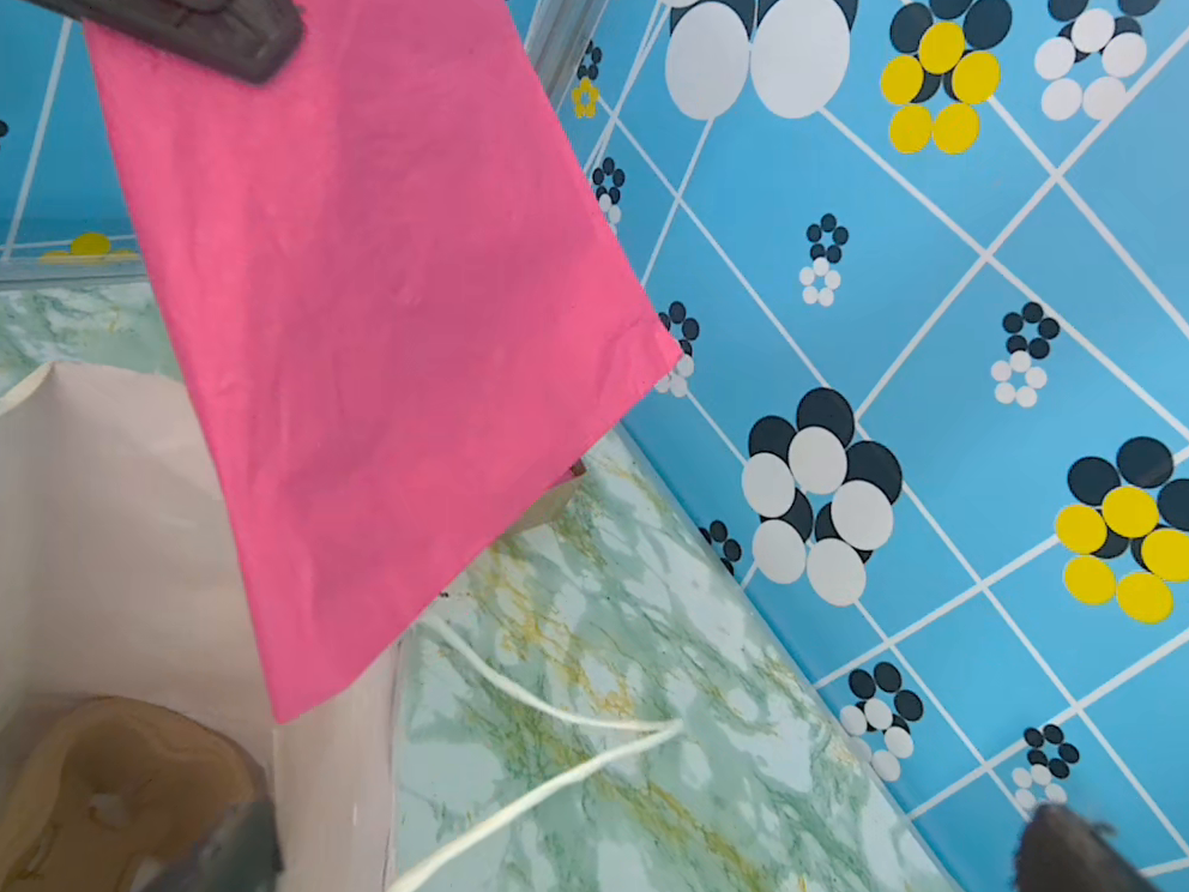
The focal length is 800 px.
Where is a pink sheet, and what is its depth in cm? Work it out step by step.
Location: (417, 331)
Endpoints: (135, 225), (549, 106)
Size in the image = sqrt((549 - 135)^2 + (225 - 106)^2) = 431 px
True size: about 10.1 cm
Distance from the camera = focal length * true size / size in the image = 800 * 10.1 / 431 = 18.7 cm
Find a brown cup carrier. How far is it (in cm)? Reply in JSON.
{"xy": [130, 781], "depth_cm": 38.2}
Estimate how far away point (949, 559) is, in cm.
63.4
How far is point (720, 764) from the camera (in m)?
0.594
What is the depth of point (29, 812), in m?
0.330
